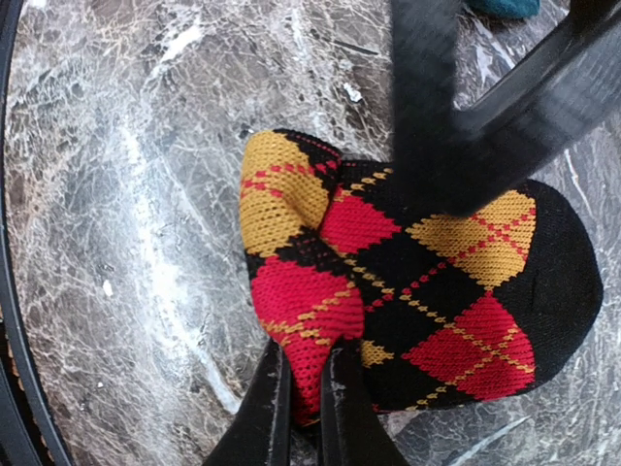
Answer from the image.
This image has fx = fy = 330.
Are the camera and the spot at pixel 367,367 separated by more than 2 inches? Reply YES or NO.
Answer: YES
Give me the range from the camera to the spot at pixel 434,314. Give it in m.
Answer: 0.092
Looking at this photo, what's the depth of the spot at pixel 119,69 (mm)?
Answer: 100
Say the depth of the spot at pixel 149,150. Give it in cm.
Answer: 9.9
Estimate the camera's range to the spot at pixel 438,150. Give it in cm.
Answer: 4.6
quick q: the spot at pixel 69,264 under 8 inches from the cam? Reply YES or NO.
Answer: YES
